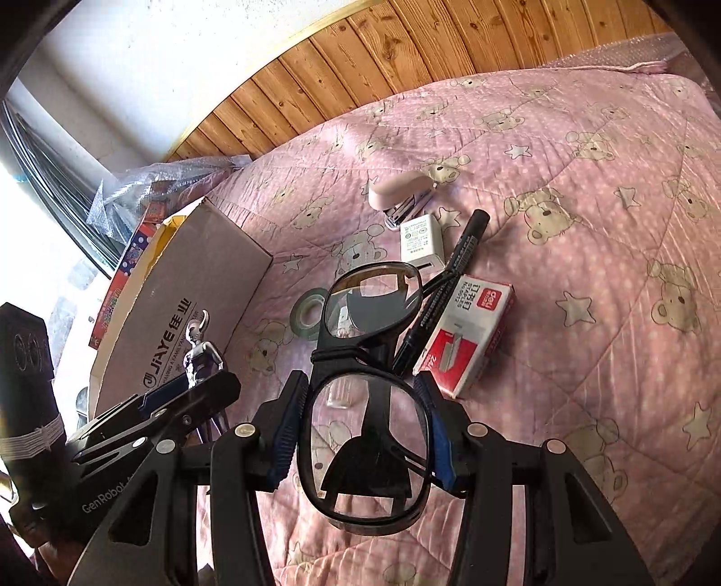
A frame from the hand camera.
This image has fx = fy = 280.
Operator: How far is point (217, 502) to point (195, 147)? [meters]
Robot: 0.984
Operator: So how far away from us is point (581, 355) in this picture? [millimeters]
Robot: 121
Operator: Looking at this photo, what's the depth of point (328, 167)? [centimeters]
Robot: 39.9
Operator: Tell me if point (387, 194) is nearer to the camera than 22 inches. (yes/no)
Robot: yes
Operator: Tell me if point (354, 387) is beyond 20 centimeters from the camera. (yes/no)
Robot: no
